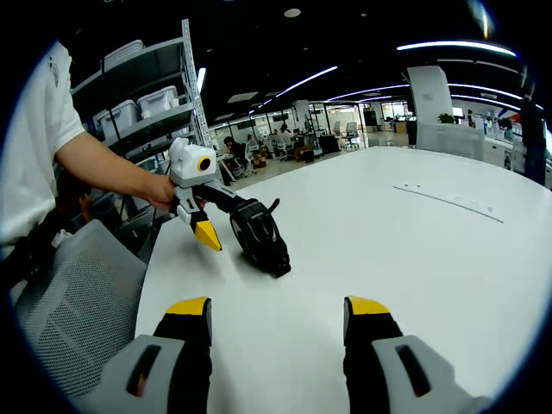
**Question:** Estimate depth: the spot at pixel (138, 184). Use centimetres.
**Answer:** 26.5 centimetres

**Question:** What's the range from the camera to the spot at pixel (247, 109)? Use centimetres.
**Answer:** 501.8 centimetres

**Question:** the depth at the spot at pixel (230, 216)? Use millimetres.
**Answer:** 241 millimetres

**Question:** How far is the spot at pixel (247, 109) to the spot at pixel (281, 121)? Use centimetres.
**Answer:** 116.4 centimetres

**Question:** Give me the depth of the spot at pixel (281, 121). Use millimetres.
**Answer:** 5320 millimetres

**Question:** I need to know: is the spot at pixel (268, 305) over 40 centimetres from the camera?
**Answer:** no

